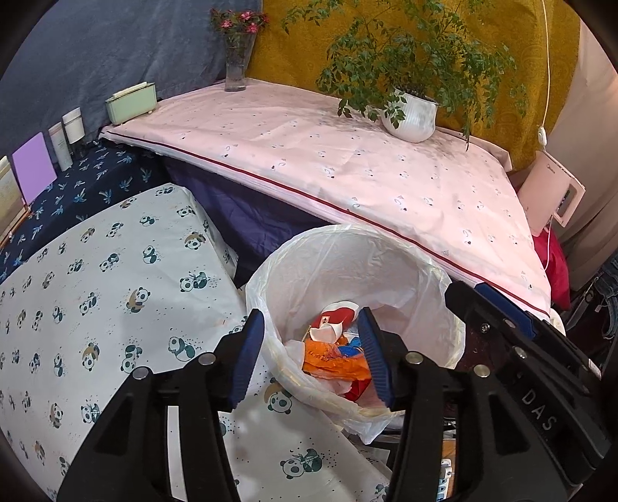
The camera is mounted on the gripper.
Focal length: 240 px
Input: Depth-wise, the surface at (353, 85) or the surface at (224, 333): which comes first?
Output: Closer: the surface at (224, 333)
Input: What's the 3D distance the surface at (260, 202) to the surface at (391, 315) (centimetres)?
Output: That's roughly 42.4 cm.
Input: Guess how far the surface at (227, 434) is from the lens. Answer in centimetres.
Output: Estimated at 15.5 cm.
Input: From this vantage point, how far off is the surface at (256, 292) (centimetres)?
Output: Maybe 23.3 cm.
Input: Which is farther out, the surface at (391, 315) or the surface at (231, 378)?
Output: The surface at (391, 315) is the farther one.
